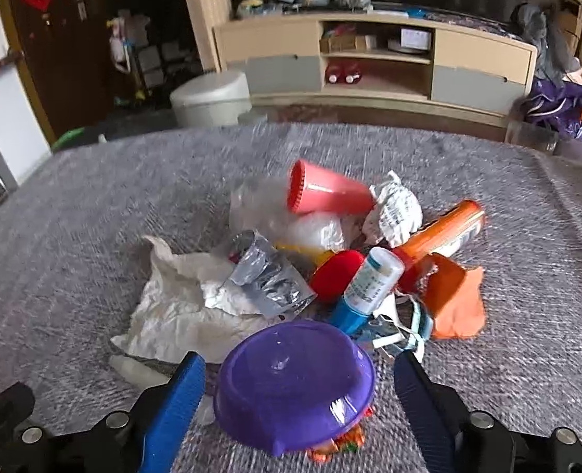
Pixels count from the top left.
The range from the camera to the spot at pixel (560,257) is 0.195 m.
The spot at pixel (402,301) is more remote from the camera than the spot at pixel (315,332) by 0.026 m.
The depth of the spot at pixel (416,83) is 1.384 m.
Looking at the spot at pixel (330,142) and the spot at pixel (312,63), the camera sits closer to the spot at pixel (330,142).
